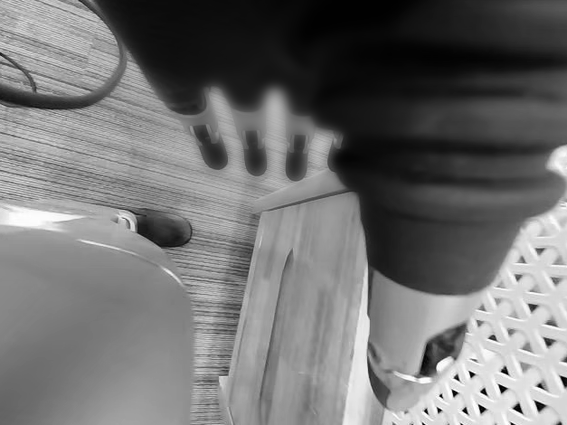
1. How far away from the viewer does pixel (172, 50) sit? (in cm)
about 6.2 centimeters
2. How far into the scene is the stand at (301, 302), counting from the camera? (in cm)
about 28.2 centimeters
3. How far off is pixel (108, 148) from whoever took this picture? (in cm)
about 53.8 centimeters
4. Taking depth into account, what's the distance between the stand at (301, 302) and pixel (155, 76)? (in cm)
about 24.9 centimeters
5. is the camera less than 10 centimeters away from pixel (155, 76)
yes
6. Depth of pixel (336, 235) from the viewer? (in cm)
about 24.1 centimeters
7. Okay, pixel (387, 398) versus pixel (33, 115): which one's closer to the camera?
pixel (387, 398)
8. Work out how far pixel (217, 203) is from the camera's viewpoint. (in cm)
about 59.5 centimeters
